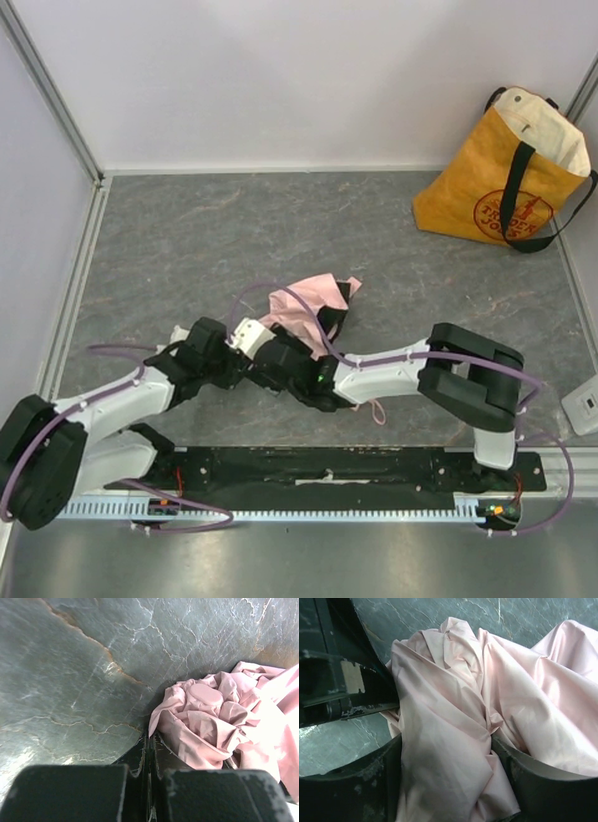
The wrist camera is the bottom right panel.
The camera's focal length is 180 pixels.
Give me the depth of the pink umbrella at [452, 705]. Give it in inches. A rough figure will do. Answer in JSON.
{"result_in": 4}
